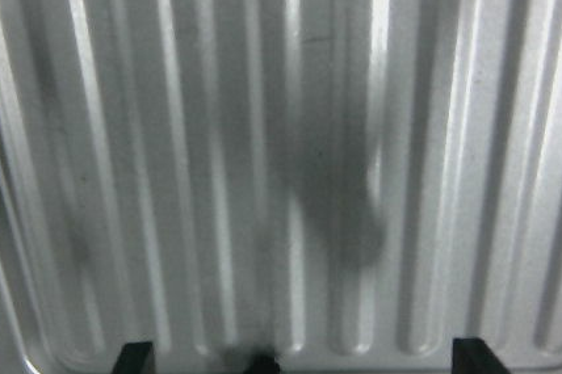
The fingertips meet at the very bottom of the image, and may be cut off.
<question>What's the left-right separation from the fingertips to the ribbed metal tray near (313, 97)?</question>
<answer>0.003 m to the right</answer>
